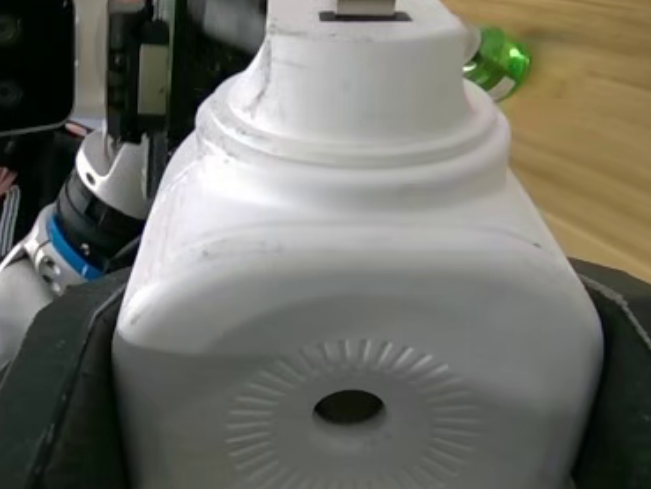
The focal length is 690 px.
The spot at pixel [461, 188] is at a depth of 0.075 m.
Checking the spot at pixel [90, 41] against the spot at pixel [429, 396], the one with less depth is the spot at pixel [429, 396].
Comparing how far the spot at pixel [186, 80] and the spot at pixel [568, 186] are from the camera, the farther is the spot at pixel [568, 186].
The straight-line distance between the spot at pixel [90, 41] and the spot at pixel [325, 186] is 0.150 m.
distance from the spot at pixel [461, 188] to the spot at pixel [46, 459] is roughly 0.049 m
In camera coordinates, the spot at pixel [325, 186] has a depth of 0.071 m.
